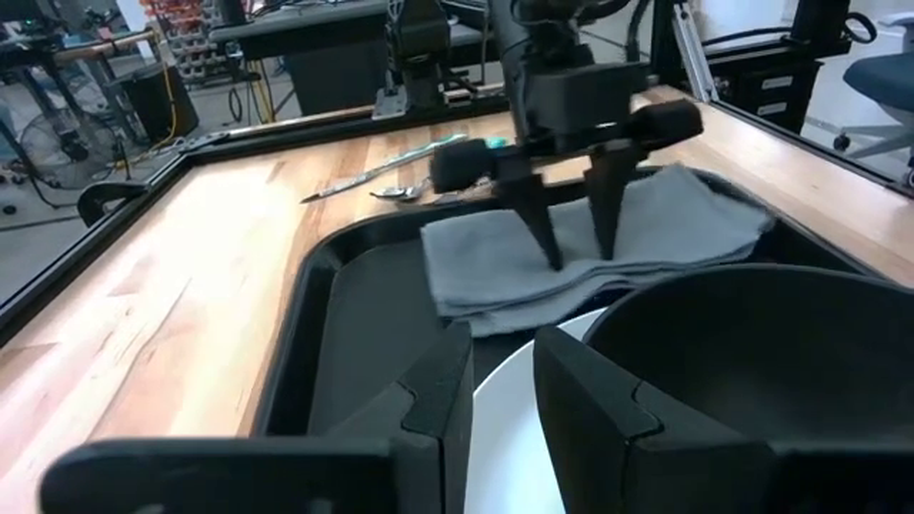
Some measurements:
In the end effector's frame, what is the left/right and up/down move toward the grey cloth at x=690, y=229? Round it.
Right by 0.16 meters, then down by 0.04 meters
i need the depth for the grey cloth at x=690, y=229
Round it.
About 0.35 meters
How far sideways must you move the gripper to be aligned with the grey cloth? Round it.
Right by 0.16 meters
